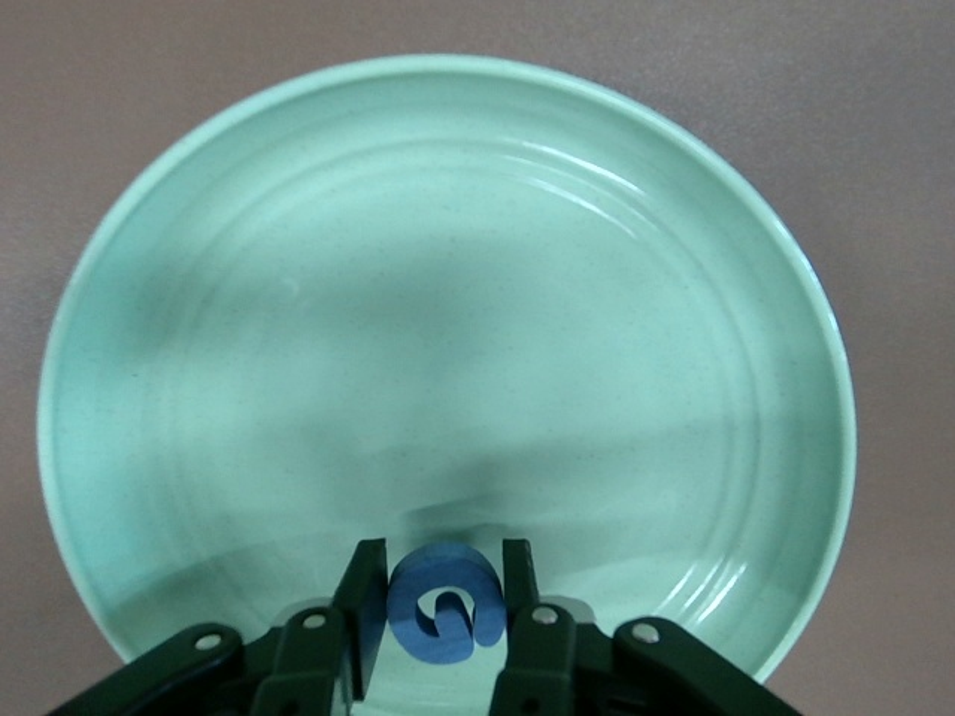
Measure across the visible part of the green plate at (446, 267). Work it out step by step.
True size ≈ 20.6 cm
Edge pixels: (46, 349), (850, 377)
Size in pixels = √((850 - 46)² + (377 - 349)²) = 804 px
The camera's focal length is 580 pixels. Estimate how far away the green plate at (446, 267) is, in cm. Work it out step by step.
Distance from the camera = focal length · true size / size in pixels = 580 · 20.6 / 804 = 14.9 cm
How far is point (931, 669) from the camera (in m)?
0.180
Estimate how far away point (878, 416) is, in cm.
16.1
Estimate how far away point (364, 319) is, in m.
0.153
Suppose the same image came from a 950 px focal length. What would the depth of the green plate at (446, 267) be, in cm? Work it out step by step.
Distance from the camera = focal length · true size / size in pixels = 950 · 20.6 / 804 = 24.3 cm
